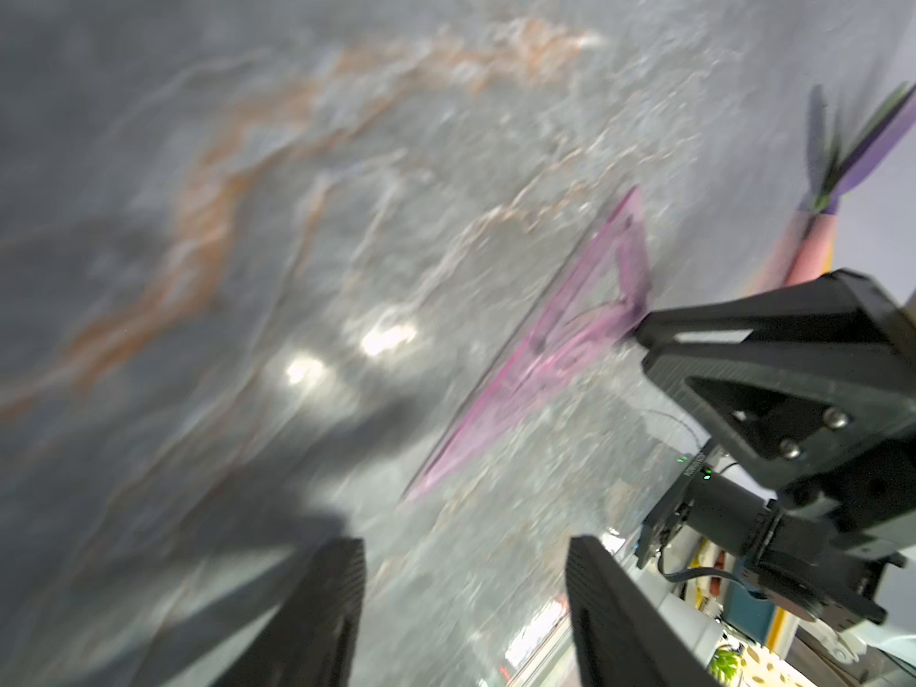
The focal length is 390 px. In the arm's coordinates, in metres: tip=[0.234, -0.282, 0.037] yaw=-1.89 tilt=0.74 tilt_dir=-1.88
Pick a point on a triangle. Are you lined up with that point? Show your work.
Triangle: at (548, 356)
Spot straight below the gripper: (408, 503)
Offset right in the picture ≈ 0.059 m
Offset up in the picture ≈ 0.024 m
Picture right, in the arm's axes = (cos(yaw), sin(yaw)) = (cos(-1.89), sin(-1.89)) = (-0.314, -0.949)
Picture up, in the arm's axes = (-sin(yaw), cos(yaw)) = (0.949, -0.314)
Move = offset right × picture right + offset up × picture up = 0.059 × (-0.314, -0.949) + 0.024 × (0.949, -0.314) = (0.004, -0.064) m
New position = tip + move = (0.234, -0.282) + (0.004, -0.064) = (0.238, -0.346) m
Distance to move = √(0.004² + (-0.064)²) = 0.064 m
Lined up (within 0.02 m)? 0.064 ≥ 0.02, so no
